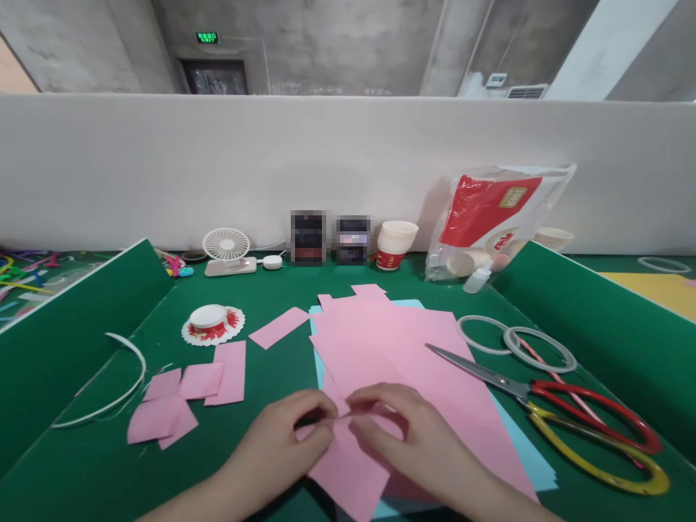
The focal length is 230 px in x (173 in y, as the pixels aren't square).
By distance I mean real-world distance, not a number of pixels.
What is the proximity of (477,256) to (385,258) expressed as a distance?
0.611ft

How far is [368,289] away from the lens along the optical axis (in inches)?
19.59

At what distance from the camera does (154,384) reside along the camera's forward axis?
0.897ft

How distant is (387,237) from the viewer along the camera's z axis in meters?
0.507

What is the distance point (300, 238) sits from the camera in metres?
0.575

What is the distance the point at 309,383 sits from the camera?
0.998 ft

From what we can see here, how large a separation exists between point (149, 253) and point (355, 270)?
420 millimetres

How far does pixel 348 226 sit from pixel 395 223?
0.115 meters

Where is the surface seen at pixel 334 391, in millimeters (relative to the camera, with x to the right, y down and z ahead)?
(-18, 219, 292)

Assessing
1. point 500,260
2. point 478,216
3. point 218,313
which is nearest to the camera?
point 218,313

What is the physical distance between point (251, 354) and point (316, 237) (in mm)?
359

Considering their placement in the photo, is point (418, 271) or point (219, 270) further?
point (418, 271)

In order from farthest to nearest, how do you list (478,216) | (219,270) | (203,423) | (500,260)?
(500,260)
(219,270)
(478,216)
(203,423)

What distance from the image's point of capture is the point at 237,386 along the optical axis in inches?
11.09

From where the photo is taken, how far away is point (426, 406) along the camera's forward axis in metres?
0.211

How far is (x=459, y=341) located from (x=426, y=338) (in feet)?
0.168

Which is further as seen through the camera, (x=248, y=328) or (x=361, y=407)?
(x=248, y=328)

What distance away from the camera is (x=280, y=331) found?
0.372 m

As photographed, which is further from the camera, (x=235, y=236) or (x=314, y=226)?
(x=314, y=226)

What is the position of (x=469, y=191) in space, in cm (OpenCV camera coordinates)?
(19.6, -15.2, 41.3)

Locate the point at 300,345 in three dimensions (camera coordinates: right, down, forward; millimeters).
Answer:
(-74, 174, 353)

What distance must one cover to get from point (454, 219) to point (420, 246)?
212 mm

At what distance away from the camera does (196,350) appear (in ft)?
1.076
